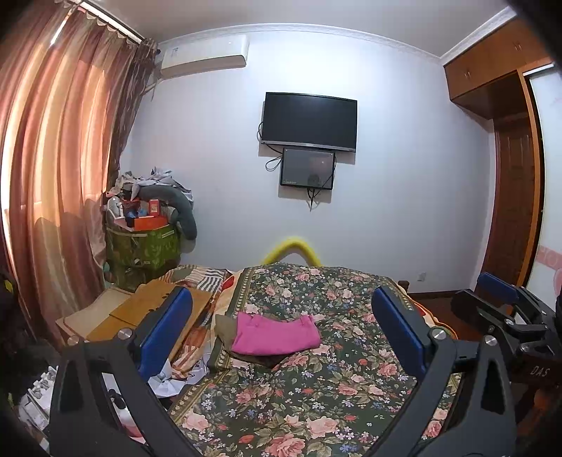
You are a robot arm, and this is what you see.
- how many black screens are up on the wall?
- there are two black screens on the wall.
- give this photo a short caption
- robot grippers facing a cluttered bedroom
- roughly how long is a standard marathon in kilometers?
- about 42 km
- How do the flowered bedspread at 316,404 and the yellow arch at 290,244 compare, which is closer to the camera?
- Looks like the flowered bedspread.
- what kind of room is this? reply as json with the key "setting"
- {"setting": "bedroom"}
